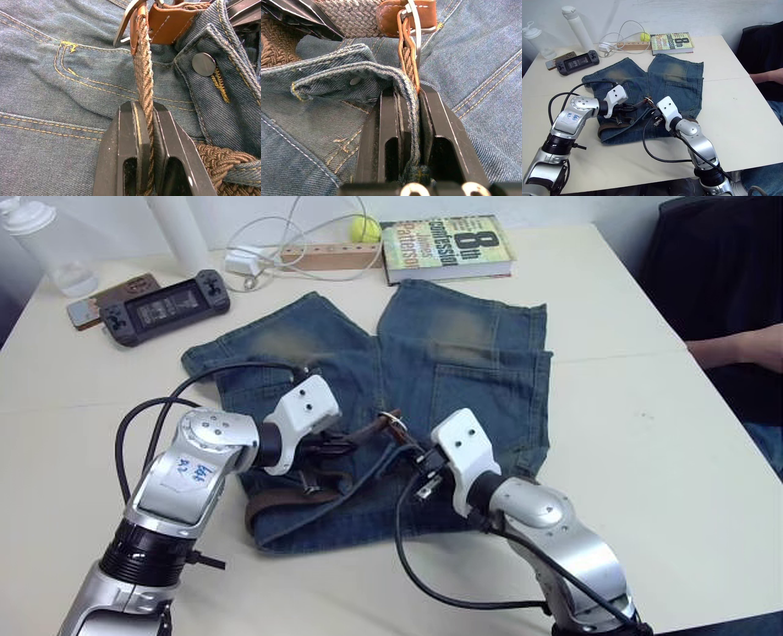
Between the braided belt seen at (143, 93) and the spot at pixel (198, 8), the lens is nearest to the braided belt seen at (143, 93).
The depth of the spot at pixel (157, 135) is 2.5 inches.
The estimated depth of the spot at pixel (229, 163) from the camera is 2.9 inches.
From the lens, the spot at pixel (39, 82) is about 4.8 inches away.
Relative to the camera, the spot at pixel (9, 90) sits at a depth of 4.6 inches.
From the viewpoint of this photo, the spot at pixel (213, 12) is 3.7 inches away.
